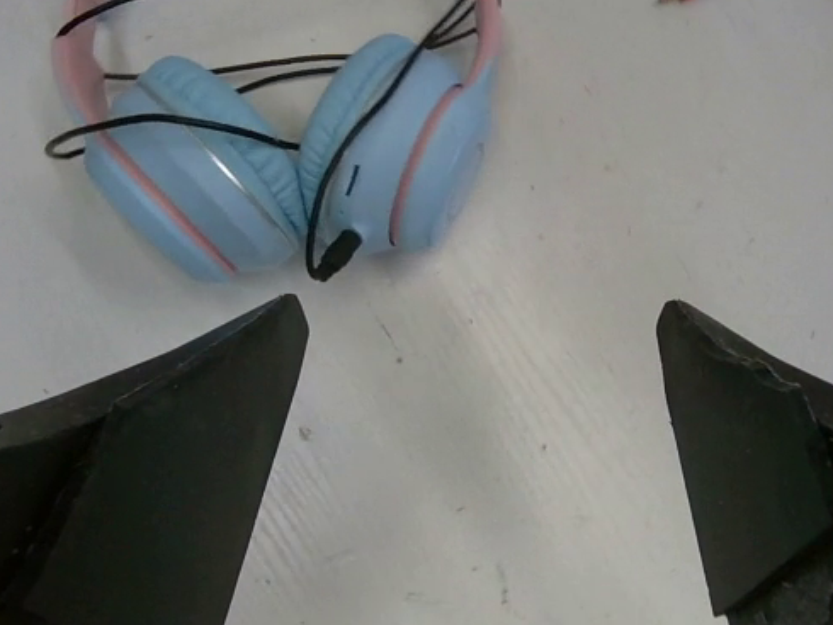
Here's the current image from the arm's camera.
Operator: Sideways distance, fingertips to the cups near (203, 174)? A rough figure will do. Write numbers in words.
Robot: left: four inches
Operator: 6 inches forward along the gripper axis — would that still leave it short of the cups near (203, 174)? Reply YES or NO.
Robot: NO
